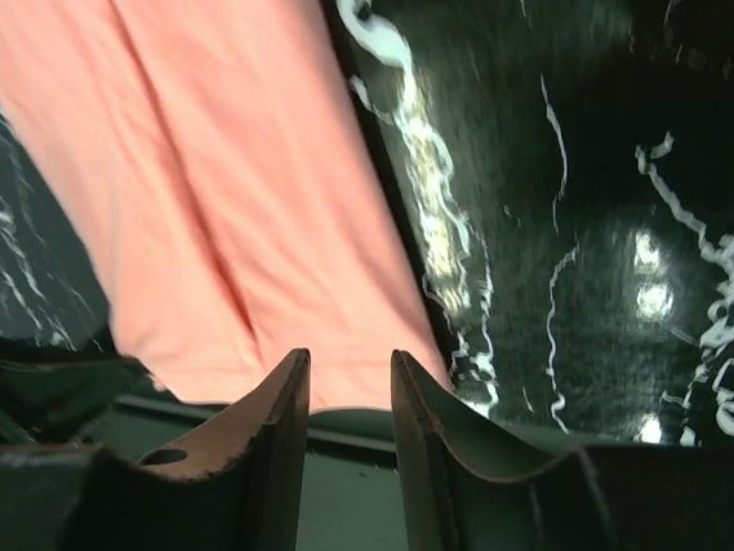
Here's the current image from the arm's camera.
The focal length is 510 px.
How far away from the viewer does the point at 141,266 sit, in cm? -> approximately 29.7 cm
The point at 296,76 and the point at 267,488: which of them is farther from the lens? -> the point at 296,76
Next, the distance between the point at 296,76 and the point at 226,346. I need it in cm. -> approximately 15.7 cm
How far does the camera sit from the point at 127,60, in cm? -> approximately 23.8 cm
